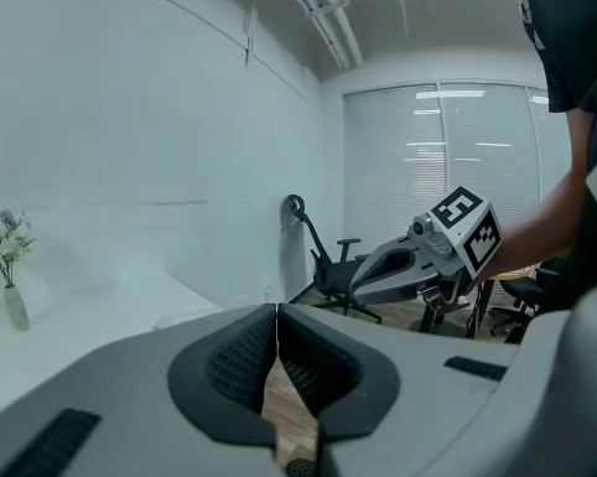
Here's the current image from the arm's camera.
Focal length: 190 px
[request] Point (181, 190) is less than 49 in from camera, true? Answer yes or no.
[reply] yes
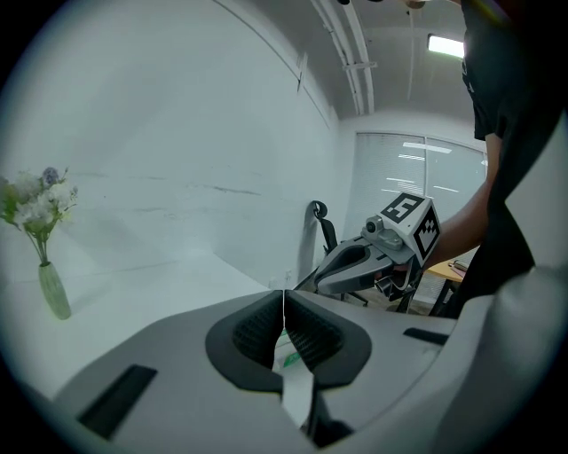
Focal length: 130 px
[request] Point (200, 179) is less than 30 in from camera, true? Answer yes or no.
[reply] yes
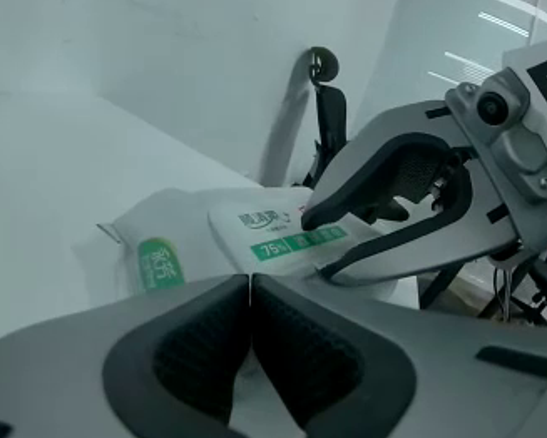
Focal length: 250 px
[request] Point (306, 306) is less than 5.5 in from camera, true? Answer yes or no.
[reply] yes
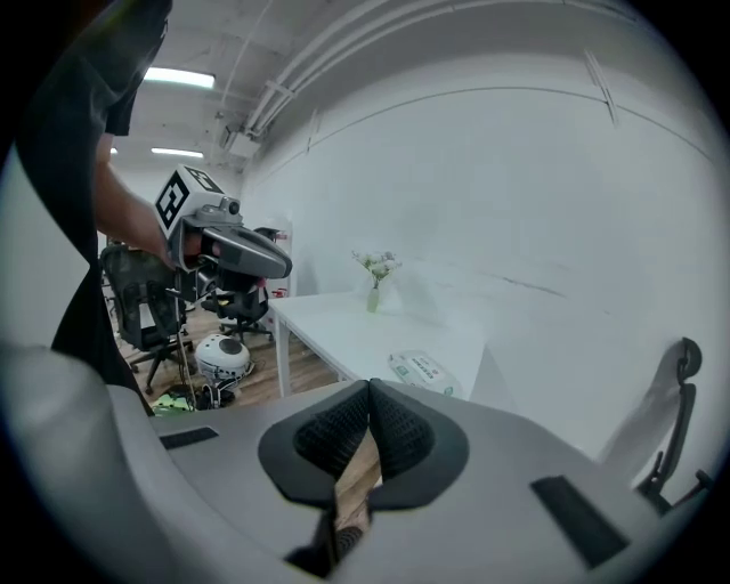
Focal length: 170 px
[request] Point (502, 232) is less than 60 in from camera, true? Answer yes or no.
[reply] yes
